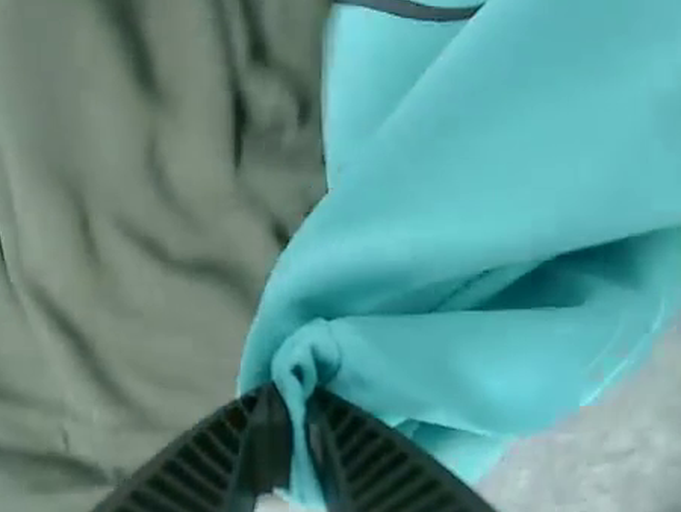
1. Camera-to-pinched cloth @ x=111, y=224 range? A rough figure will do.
23 cm
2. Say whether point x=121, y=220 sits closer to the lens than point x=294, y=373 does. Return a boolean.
false
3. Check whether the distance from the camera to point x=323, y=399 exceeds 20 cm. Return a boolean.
false
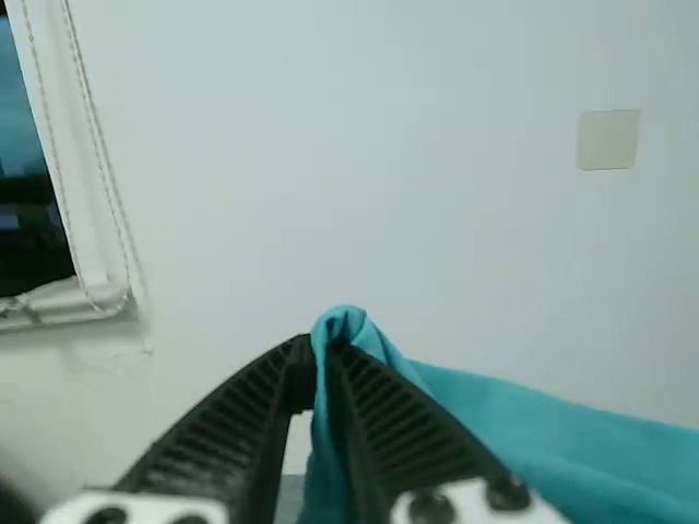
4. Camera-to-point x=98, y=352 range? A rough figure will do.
61 cm
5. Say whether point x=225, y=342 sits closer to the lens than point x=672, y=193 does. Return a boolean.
false
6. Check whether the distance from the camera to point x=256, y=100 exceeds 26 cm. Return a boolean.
true
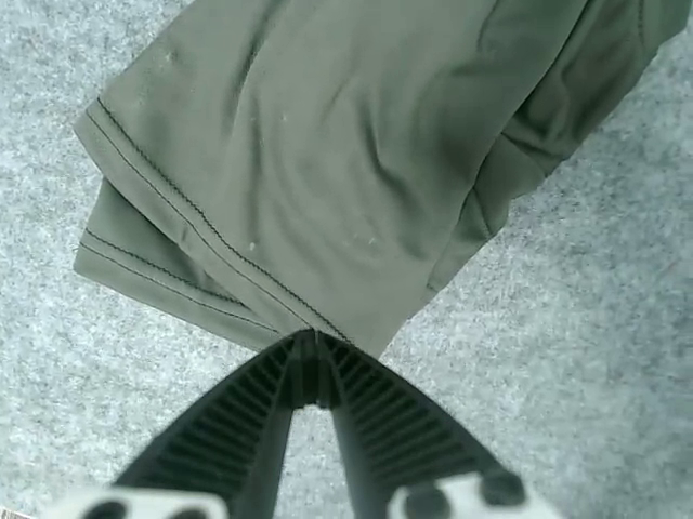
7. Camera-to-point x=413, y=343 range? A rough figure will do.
23 cm
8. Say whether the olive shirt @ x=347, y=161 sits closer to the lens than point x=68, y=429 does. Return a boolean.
true
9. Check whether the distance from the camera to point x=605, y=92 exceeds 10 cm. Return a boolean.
true
